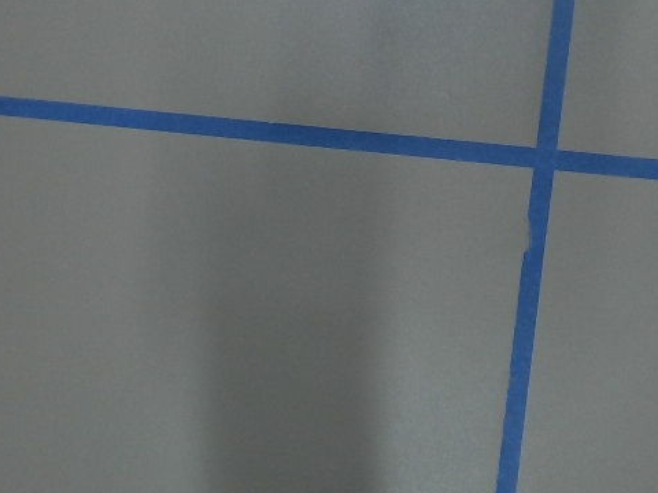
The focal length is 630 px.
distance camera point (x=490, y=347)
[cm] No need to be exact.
31 cm.
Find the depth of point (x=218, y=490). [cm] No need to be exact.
34 cm.
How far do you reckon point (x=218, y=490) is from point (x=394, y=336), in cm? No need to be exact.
12 cm.
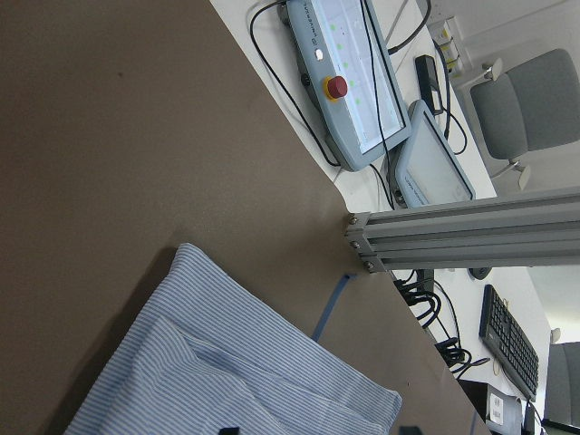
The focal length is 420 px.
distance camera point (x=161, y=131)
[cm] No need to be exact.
30 cm.
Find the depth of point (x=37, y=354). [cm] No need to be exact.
23 cm.
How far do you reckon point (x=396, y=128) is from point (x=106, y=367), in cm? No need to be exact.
61 cm.
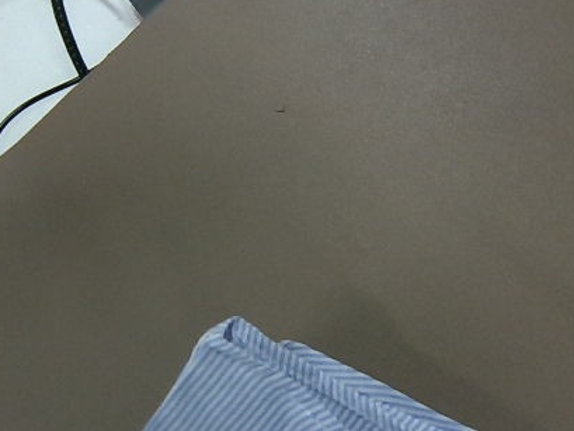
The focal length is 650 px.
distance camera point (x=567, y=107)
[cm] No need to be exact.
23 cm.
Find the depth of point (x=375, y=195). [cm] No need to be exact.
24 cm.
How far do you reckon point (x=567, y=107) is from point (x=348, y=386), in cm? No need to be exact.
13 cm.
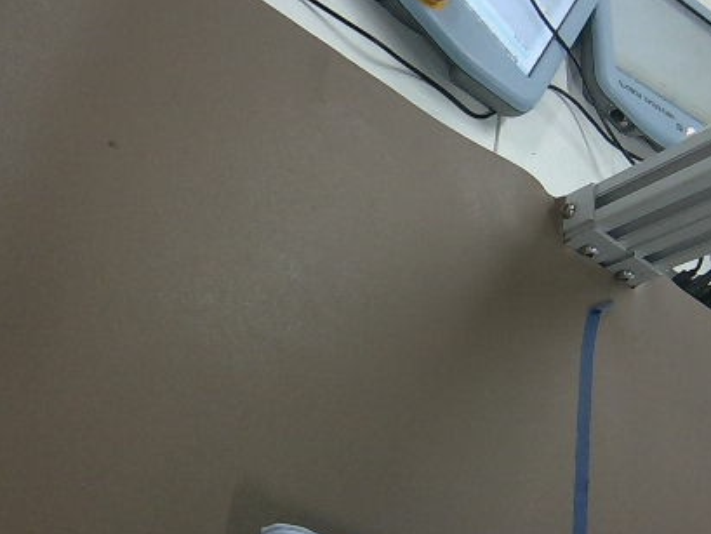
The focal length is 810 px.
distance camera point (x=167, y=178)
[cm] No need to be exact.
33 cm.
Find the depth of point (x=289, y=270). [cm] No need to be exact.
35 cm.
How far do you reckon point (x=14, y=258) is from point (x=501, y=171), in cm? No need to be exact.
27 cm.
